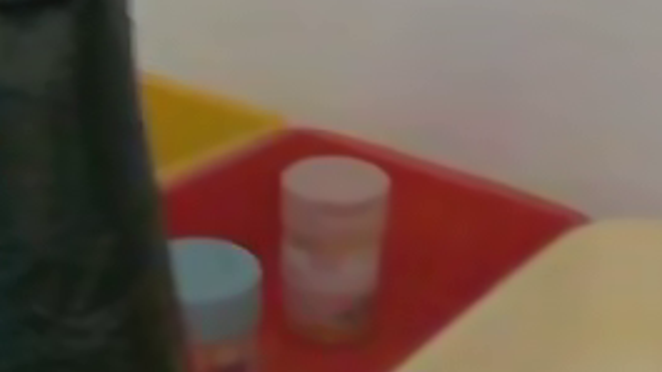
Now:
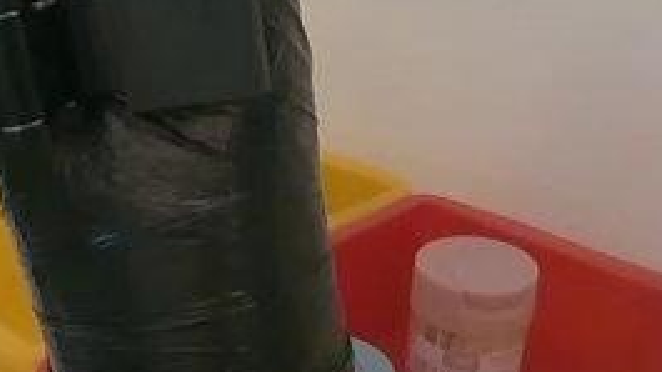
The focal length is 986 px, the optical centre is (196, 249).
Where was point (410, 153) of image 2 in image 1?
[285, 92]
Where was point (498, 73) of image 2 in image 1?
[356, 14]
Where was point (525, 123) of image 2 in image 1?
[382, 59]
